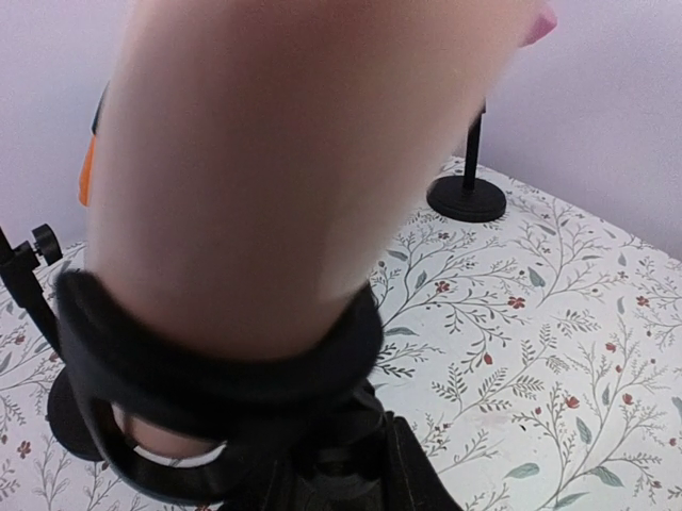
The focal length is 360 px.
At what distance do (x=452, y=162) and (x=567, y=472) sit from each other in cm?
51.8

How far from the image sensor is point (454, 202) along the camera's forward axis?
453 millimetres

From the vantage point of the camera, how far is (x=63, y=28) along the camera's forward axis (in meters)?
0.323

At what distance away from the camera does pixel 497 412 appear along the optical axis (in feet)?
0.749

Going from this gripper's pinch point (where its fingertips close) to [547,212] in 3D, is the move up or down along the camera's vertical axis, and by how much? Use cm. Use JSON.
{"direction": "up", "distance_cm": 10.5}

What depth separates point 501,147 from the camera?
59.6cm

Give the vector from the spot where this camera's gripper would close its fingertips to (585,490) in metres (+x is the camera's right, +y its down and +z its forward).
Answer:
(0.164, 0.107, 0.072)

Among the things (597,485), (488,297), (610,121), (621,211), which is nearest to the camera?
(597,485)

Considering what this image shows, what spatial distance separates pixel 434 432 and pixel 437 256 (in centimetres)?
20.5

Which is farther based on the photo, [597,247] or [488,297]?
[597,247]

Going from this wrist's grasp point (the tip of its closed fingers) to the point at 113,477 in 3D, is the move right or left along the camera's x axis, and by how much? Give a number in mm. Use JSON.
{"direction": "left", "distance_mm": 159}

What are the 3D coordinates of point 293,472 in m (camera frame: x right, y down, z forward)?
(-0.009, 0.046, 0.066)

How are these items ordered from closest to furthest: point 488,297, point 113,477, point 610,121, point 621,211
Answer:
1. point 113,477
2. point 488,297
3. point 610,121
4. point 621,211

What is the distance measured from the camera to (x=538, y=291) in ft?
1.074

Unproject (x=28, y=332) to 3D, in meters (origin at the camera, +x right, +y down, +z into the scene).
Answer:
(-0.347, 0.092, 0.298)

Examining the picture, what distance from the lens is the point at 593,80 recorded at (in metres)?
0.407

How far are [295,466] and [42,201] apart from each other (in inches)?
21.71

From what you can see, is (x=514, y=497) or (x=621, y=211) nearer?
(x=514, y=497)

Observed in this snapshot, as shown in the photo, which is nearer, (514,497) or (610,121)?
(514,497)

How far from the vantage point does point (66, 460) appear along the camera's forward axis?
0.192 m

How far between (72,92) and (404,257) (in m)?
0.487

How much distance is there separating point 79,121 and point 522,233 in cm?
61.0

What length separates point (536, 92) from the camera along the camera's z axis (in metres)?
0.493

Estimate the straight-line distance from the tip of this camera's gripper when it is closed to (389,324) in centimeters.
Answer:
21.9

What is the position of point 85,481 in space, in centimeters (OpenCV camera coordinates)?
(-18.2, 16.7, 18.1)

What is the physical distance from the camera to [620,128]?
0.401 metres

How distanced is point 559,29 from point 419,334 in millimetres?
502
